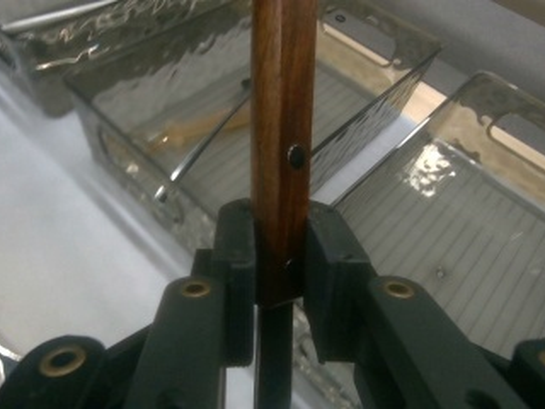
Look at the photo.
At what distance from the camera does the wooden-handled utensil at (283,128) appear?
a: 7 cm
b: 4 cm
a
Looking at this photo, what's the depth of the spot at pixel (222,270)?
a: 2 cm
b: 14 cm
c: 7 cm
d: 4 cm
c
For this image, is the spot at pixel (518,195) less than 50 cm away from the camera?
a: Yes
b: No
a
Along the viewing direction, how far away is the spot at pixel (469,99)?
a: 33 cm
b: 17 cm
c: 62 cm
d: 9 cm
a
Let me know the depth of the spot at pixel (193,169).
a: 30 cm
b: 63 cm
a
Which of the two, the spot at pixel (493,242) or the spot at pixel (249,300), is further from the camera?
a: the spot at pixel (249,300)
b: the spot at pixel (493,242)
b
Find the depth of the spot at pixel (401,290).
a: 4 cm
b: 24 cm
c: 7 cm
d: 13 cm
c
